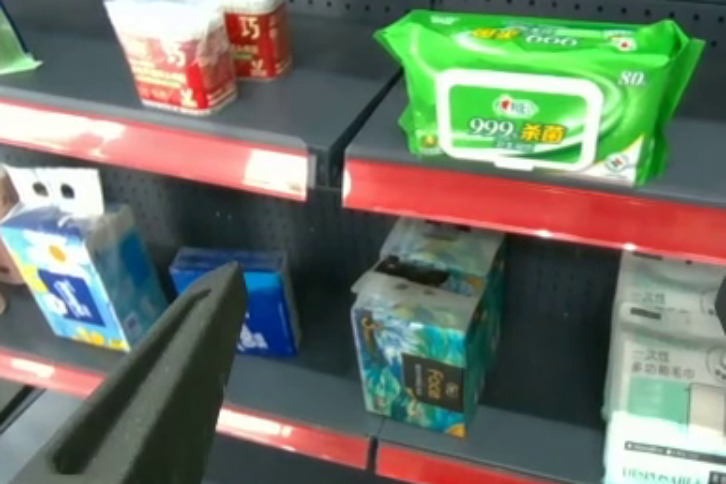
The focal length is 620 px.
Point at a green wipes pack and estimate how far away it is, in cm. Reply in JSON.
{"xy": [539, 92], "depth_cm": 41.6}
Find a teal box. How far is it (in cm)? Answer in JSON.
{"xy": [79, 256], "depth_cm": 73.3}
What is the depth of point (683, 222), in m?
0.453
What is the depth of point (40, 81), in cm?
56.5
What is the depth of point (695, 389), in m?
0.723
